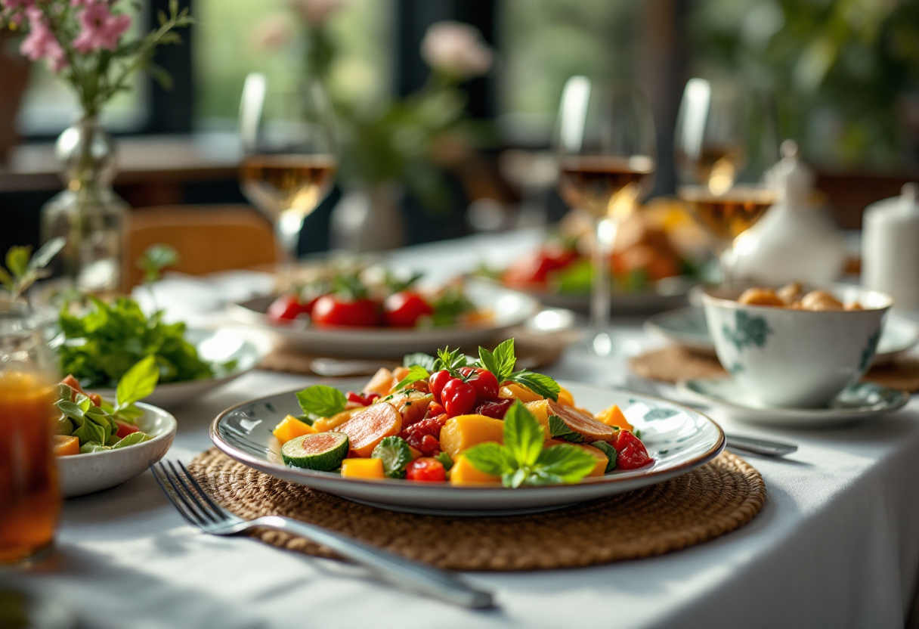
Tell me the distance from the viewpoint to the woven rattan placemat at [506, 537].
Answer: 75.8 centimeters
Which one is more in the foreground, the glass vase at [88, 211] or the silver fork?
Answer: The silver fork
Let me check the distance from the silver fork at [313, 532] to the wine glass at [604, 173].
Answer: 58.7 centimeters
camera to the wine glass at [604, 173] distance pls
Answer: 123.9 centimeters
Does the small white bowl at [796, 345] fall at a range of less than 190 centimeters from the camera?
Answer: Yes
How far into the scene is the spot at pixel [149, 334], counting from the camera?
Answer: 100.9 centimeters
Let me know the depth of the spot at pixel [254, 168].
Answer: 136.4 centimeters
